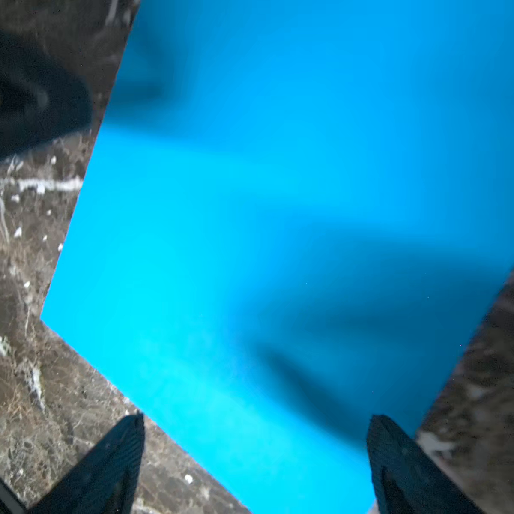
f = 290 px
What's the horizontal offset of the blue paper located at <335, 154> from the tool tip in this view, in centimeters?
right 3.1
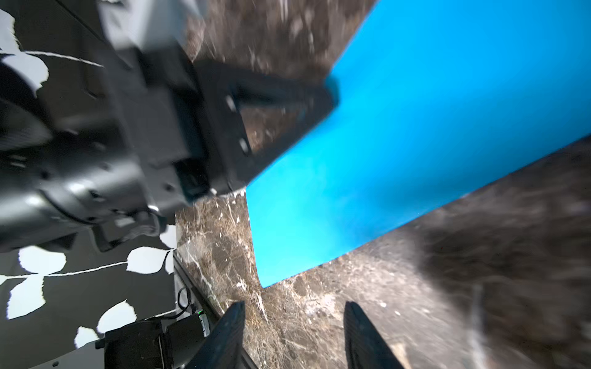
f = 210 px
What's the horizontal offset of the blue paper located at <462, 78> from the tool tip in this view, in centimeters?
right 7.3
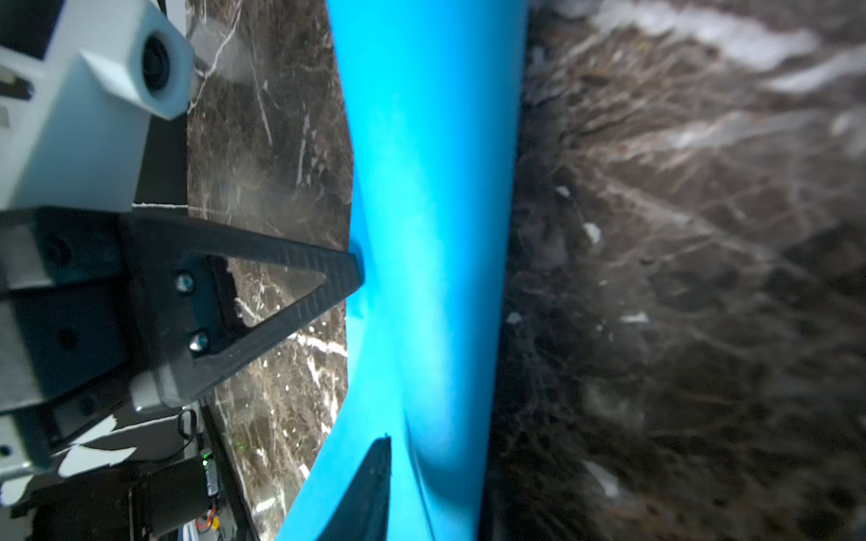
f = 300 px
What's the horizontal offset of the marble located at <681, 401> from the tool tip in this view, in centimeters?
right 5.1
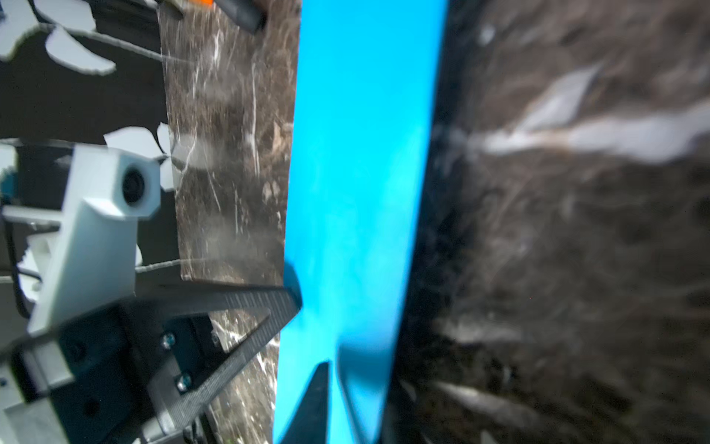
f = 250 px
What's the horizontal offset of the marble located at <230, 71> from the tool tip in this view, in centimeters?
left 10.2
